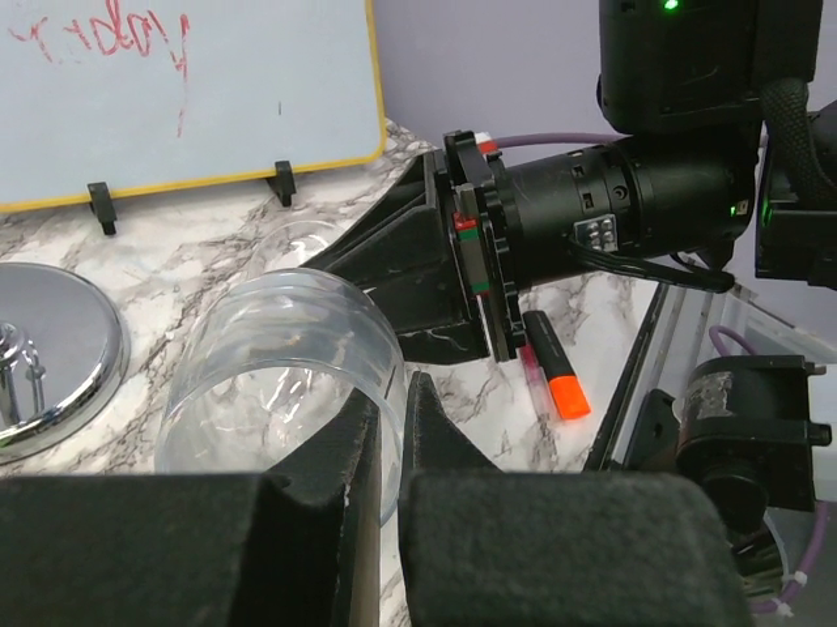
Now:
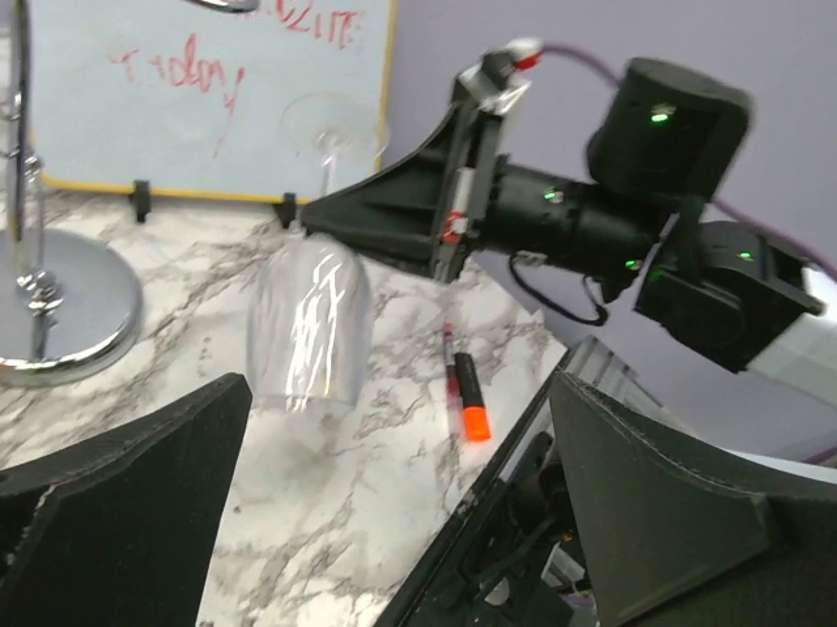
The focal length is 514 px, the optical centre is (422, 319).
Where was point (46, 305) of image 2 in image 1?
[2, 356]
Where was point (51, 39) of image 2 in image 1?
out of view
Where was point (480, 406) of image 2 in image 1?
[569, 374]
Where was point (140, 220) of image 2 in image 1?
[108, 231]
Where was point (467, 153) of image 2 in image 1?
moved
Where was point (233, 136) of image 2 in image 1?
[195, 105]
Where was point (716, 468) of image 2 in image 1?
on the gripper
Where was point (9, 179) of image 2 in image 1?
out of view
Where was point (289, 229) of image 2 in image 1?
[292, 206]
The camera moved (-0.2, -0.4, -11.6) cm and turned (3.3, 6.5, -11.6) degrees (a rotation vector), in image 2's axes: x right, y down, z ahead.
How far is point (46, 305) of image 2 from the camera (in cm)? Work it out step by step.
Same point in image 1: (2, 356)
Lens distortion: small
With the camera's turn undone = (2, 356) rotated by (-3.3, -6.5, 11.6) degrees = (-108, 290)
Parallax in x = -108 - 46 = -154 px
Pixels from centre = -108 - 422 = -530 px
Depth = (focal length · move right - pixels from centre · move ahead) / parallax = (514 · (-0.2) - (-530) · (-11.6)) / (-154) = (-102.8 - 6148) / (-154) = -6250.8 / (-154) = 40.6 cm
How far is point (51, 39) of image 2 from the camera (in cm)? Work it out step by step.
Same point in image 1: out of view, so can't triangulate
Depth ≈ 43.0 cm
